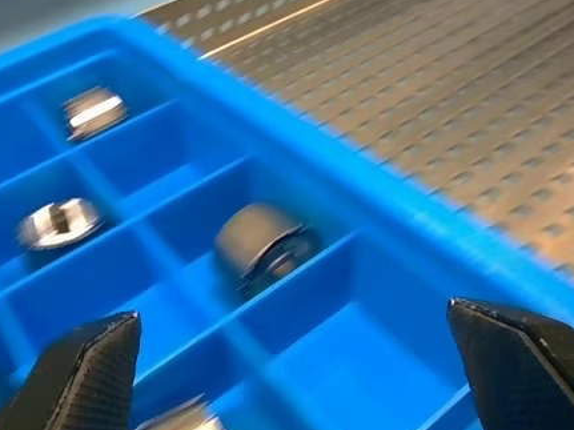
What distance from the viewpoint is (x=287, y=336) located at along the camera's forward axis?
0.565 ft

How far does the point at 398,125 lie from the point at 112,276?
17.7 centimetres

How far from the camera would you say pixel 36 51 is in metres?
0.227

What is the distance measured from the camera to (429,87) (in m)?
0.325

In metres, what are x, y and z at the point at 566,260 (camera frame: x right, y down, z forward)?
(0.110, 0.018, 0.215)

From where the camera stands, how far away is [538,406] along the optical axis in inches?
2.95

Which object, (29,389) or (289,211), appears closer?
(29,389)

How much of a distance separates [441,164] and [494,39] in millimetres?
151

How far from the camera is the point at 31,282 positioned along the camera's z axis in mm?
163

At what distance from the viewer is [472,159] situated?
26.7 cm

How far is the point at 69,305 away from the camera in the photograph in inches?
6.97

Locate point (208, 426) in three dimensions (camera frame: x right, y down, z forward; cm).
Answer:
(-2.1, 5.6, 13.5)

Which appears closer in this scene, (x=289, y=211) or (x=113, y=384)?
(x=113, y=384)

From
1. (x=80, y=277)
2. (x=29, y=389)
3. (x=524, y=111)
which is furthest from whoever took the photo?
(x=524, y=111)

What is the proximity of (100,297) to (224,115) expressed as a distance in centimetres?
8.3

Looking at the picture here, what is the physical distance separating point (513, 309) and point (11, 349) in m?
0.146

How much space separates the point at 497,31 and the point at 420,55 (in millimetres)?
62

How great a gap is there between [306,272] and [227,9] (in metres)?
0.280

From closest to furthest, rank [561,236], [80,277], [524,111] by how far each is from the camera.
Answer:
[80,277] < [561,236] < [524,111]

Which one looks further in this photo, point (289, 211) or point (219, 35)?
point (219, 35)

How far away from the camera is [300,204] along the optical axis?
0.188m

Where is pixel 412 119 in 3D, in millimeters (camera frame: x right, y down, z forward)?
(68, -52, 297)

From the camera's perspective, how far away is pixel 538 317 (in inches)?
3.31
